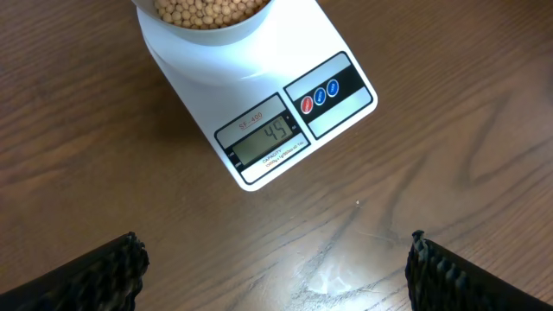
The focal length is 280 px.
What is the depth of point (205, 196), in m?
0.256
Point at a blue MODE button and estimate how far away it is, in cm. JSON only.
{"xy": [333, 86], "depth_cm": 25.5}
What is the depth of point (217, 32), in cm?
18.8
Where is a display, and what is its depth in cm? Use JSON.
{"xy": [275, 132], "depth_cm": 24.8}
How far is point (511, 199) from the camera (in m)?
0.278
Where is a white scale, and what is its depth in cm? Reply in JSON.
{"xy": [275, 91], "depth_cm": 24.7}
